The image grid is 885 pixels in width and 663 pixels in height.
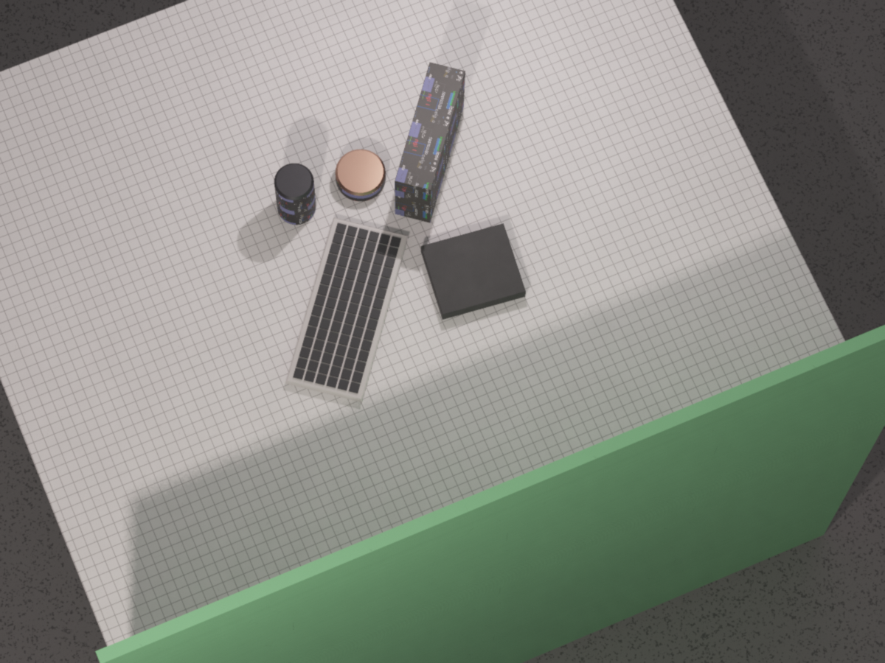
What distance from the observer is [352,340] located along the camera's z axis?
4610 millimetres

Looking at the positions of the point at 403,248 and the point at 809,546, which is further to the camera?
the point at 809,546

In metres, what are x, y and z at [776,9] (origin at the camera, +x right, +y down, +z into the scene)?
(0.684, -0.658, 5.686)

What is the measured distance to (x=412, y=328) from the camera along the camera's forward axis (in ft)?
15.211

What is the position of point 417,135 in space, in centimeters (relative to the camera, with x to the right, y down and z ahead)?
(-4.2, -32.3, 458.5)

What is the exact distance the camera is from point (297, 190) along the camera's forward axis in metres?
4.583

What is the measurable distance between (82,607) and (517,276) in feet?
3.911

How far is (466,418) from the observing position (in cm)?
458.7

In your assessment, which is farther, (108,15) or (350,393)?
(108,15)

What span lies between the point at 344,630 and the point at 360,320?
21.62 inches

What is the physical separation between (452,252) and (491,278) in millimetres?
80

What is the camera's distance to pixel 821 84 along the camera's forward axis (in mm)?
5633

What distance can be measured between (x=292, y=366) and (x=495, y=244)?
399 millimetres

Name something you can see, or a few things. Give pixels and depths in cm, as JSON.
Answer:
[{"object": "can", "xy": [295, 194], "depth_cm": 458.0}]

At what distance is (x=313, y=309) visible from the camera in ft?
15.181

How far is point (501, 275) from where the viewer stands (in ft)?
15.221

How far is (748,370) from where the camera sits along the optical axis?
4619 millimetres

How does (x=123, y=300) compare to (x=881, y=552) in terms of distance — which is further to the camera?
(x=881, y=552)
